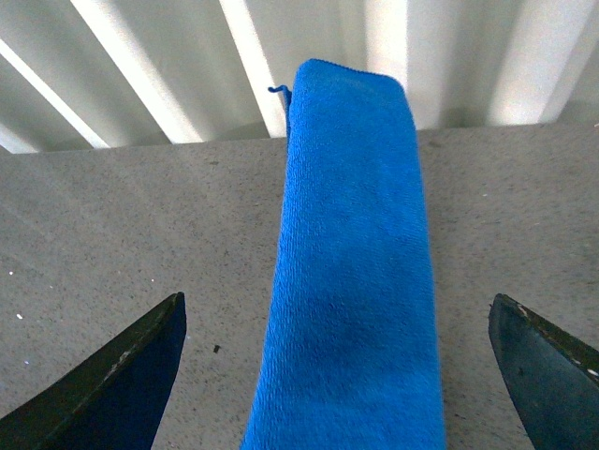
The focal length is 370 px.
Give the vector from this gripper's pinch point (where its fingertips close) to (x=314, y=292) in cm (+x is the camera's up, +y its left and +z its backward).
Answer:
(-1.3, 0.1, -10.8)

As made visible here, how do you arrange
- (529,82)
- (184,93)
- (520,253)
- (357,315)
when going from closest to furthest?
(357,315) < (520,253) < (529,82) < (184,93)

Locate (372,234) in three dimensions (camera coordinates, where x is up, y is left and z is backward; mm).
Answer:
(-2, -47, -237)

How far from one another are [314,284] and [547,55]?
34.7cm

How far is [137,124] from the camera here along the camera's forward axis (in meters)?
0.579

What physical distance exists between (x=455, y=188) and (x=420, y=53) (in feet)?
0.477

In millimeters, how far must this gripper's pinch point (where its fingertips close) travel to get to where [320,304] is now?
107

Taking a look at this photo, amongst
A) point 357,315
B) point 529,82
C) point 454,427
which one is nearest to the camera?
point 357,315

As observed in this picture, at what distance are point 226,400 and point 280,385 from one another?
17.4 centimetres

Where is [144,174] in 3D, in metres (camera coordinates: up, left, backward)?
(0.080, 0.219, -0.528)

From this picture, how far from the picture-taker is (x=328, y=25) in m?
0.417

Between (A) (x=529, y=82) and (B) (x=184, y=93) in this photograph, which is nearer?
(A) (x=529, y=82)

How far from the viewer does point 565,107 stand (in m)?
0.425

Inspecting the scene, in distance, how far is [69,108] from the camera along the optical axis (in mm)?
506

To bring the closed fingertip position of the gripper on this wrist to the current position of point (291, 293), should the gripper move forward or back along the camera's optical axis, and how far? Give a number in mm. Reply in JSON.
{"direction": "forward", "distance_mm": 106}

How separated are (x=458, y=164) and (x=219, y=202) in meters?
0.287

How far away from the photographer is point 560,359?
0.248 feet

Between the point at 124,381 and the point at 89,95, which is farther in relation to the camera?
the point at 89,95

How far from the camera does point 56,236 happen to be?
0.498m

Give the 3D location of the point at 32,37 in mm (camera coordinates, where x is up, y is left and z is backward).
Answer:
(229, 316, -439)

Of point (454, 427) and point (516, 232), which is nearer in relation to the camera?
point (454, 427)

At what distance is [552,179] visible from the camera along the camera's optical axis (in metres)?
0.390

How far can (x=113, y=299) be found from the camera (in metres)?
0.422

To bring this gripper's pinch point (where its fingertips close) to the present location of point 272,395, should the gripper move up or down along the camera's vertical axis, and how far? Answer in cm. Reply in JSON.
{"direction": "down", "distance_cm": 6.0}

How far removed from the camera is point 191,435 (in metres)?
0.323

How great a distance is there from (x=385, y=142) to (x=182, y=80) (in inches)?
12.03

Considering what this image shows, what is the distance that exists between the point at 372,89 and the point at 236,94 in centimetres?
26.4
